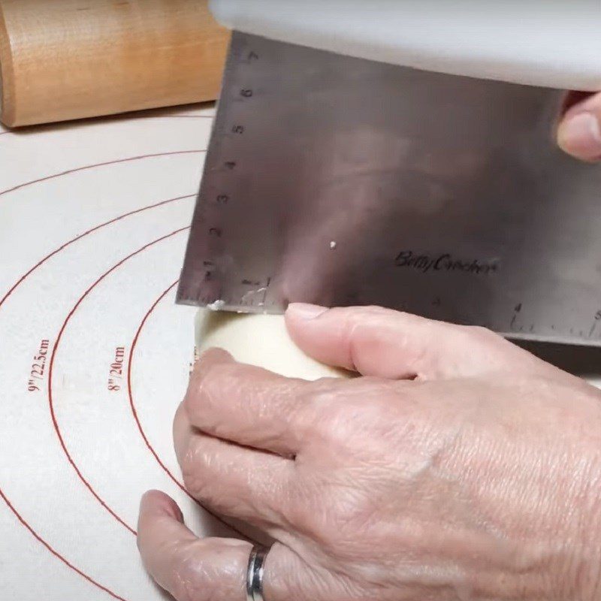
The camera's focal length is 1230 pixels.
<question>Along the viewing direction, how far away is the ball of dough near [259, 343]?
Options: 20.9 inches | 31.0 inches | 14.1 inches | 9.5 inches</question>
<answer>14.1 inches</answer>
